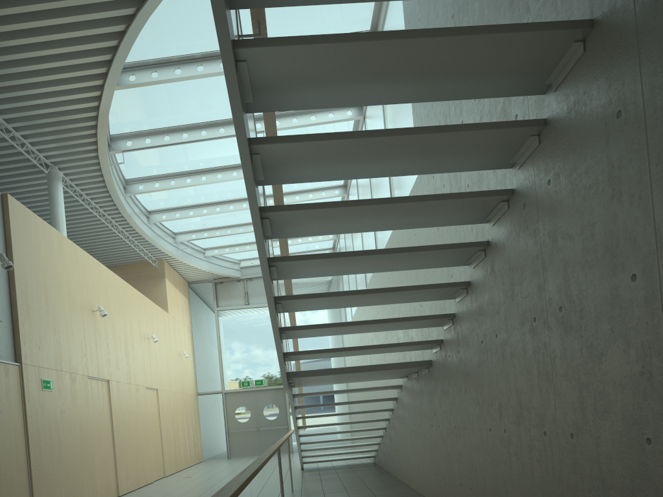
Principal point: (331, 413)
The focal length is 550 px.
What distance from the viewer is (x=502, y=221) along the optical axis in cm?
350

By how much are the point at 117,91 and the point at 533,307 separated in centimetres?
723

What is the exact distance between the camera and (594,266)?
2.47 meters

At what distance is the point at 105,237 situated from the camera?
39.7ft

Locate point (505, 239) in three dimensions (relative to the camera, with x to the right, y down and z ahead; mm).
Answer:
(1098, -1092, 3463)

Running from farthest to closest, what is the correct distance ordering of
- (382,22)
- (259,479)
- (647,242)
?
(259,479)
(382,22)
(647,242)

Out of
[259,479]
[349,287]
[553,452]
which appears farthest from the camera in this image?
[349,287]

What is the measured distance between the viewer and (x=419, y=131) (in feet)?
9.09

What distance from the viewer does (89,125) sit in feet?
25.0

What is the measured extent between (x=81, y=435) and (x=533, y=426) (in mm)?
6927

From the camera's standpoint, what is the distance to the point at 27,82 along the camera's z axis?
6.38m

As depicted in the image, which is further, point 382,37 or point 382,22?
point 382,22

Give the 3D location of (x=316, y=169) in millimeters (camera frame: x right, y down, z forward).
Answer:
(-81, -1358, 3061)

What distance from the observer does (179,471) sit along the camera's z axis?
555 inches

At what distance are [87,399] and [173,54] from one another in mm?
4947

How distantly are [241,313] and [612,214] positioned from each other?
15812 mm

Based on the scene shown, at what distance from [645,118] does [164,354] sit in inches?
497

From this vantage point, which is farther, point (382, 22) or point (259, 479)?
point (259, 479)

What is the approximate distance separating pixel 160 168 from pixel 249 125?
25.9 ft

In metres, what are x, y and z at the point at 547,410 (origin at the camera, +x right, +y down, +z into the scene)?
(1.21, -0.01, 3.08)

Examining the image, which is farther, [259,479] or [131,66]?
[259,479]

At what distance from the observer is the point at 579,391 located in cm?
270

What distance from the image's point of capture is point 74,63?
20.3 feet
